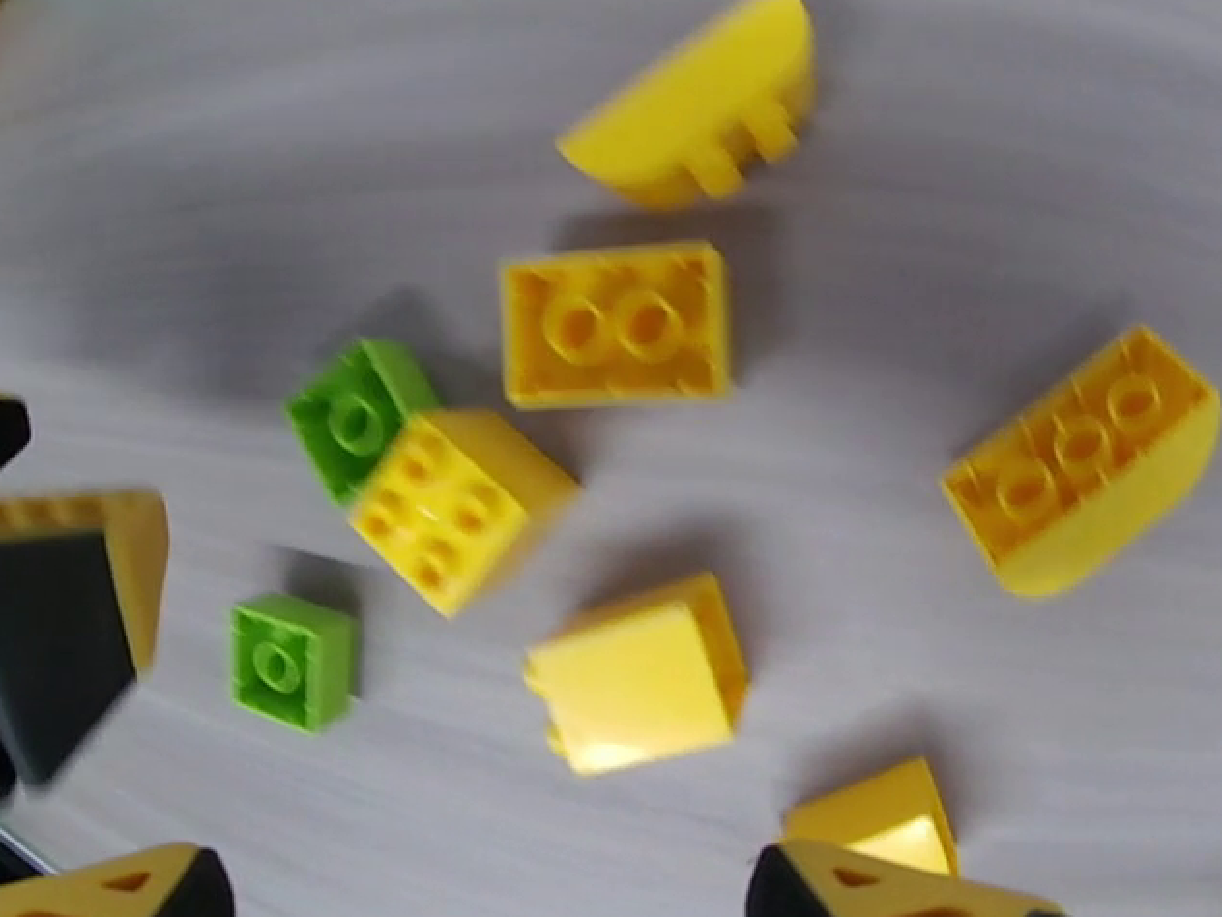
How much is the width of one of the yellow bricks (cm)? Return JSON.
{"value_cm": 3.2}

